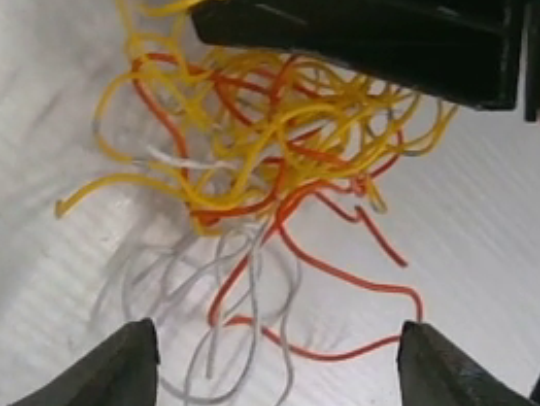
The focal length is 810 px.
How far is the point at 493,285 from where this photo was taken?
0.30 metres

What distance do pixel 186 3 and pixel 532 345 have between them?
0.658 feet

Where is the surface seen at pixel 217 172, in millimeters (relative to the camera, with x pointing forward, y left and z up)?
(224, 14, 8)

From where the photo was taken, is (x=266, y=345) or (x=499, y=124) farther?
(x=499, y=124)

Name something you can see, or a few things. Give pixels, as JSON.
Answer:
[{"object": "cables", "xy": [240, 143]}]

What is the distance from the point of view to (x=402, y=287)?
0.28 meters

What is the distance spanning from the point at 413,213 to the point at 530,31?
0.13 metres

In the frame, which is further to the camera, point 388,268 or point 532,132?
point 532,132

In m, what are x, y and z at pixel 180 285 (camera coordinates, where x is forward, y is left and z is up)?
(0.228, 0.025, -0.023)

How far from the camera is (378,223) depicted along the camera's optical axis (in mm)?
268

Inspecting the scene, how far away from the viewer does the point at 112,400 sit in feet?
0.36

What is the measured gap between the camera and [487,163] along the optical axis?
295mm

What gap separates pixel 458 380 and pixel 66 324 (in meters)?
0.13

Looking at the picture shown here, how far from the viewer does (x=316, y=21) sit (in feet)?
0.61

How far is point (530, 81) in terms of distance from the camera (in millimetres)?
161

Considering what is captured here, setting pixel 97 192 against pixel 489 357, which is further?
pixel 489 357

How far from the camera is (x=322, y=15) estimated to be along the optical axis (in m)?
0.18

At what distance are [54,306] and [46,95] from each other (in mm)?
53
